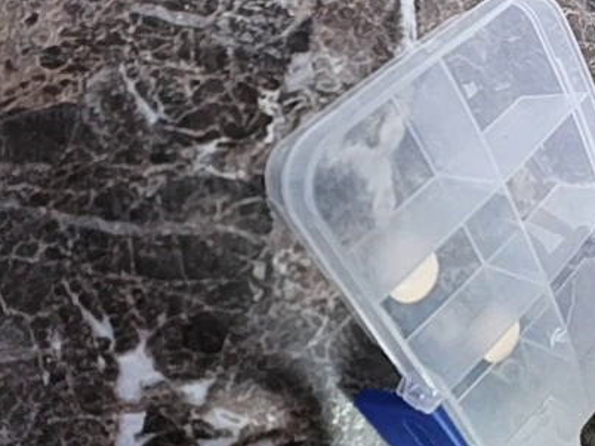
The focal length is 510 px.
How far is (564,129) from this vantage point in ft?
0.353

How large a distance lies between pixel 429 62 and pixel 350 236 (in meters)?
0.039

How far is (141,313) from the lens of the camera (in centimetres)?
8.4

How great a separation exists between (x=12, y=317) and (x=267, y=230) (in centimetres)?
4.7

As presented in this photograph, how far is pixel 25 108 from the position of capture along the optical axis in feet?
0.237

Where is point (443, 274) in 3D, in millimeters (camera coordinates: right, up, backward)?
(29, -10, -97)

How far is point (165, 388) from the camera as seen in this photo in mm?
87

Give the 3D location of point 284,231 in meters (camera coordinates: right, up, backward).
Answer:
(-0.002, -0.002, -0.092)

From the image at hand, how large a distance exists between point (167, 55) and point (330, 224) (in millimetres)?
40

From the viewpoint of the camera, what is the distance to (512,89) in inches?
4.03

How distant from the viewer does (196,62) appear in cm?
8.1

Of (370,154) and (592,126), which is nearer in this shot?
(370,154)

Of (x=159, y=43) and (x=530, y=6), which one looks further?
(x=530, y=6)

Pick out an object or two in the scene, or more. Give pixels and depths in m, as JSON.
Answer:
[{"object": "blue latch", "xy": [418, 430], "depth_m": 0.093}]

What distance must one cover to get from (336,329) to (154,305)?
3.6 centimetres

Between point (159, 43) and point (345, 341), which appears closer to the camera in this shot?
point (159, 43)

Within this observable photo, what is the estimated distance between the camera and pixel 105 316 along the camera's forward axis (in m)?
0.082

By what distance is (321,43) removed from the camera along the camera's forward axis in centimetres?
8.9
